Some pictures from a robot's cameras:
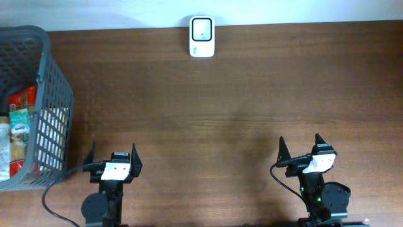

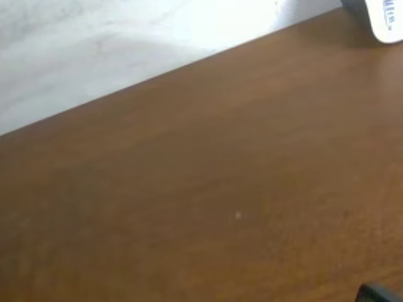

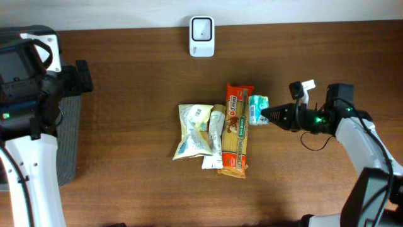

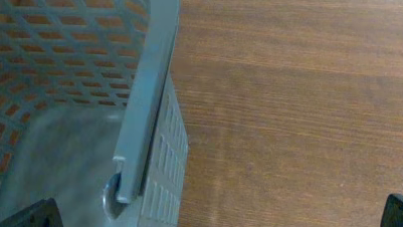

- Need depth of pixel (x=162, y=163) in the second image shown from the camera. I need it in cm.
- 45.9 cm
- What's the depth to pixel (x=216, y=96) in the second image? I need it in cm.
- 53.6 cm
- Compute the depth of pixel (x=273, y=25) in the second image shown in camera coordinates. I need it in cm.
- 62.6 cm
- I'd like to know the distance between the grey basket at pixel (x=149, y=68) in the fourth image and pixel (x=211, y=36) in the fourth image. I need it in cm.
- 34.6 cm
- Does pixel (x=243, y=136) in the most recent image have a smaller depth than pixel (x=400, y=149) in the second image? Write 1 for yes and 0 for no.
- 0
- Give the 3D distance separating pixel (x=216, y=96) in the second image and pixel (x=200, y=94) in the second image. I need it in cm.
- 2.4 cm
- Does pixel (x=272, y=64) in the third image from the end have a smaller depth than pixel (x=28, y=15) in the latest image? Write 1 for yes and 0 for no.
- 0
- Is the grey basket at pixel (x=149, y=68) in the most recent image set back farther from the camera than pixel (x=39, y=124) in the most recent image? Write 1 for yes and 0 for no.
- 0
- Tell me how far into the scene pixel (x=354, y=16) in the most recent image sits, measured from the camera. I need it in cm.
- 49.7 cm
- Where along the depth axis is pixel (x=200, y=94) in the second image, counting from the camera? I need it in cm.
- 55.2 cm
